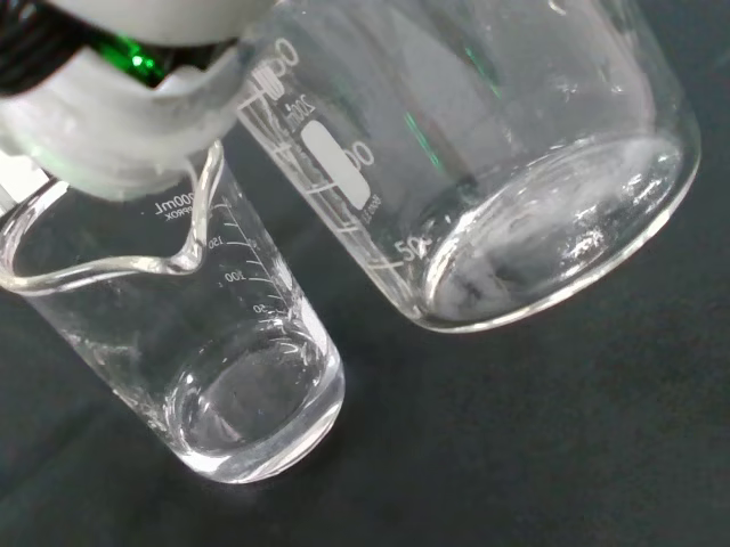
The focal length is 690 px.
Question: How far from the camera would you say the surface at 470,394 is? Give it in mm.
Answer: 219 millimetres.

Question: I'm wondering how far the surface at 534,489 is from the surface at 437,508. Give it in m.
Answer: 0.027 metres.

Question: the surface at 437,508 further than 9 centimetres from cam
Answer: Yes.

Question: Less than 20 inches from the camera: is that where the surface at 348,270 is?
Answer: Yes.

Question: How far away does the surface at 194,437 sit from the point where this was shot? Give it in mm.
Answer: 216 millimetres.

